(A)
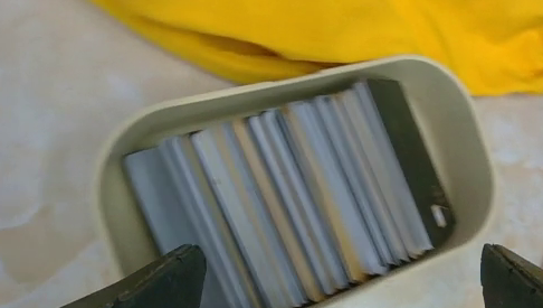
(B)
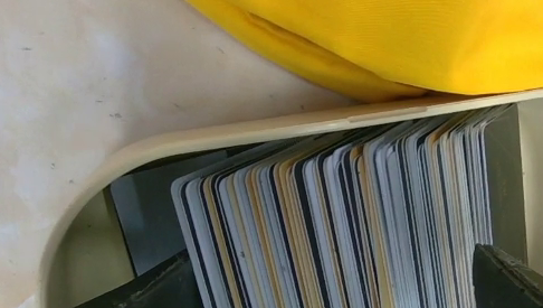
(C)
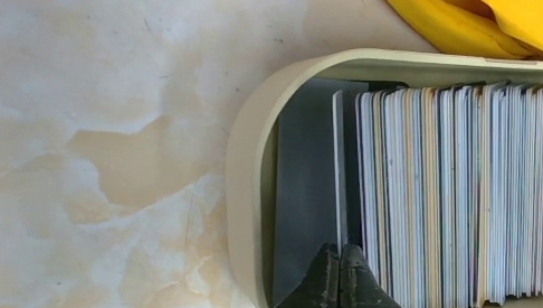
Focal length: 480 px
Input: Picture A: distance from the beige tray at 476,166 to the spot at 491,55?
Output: ~8.8 cm
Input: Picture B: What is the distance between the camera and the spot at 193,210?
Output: About 12.9 cm from the camera.
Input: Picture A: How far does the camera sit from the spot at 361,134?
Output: The spot at 361,134 sits about 22.3 cm away.
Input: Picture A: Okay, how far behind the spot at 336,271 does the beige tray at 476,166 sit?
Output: Roughly 3.9 cm.
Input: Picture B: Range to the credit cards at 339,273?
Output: Roughly 14.2 cm.
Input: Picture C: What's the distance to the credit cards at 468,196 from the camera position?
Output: It's 17.0 cm away.
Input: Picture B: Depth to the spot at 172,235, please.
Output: Somewhere near 14.7 cm.
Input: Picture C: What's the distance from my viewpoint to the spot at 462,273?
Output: Estimated at 17.2 cm.
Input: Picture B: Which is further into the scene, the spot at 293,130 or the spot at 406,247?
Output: The spot at 406,247 is further away.
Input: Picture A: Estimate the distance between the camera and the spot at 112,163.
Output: I'd estimate 19.5 cm.
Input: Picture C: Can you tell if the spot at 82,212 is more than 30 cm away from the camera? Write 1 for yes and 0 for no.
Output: 0
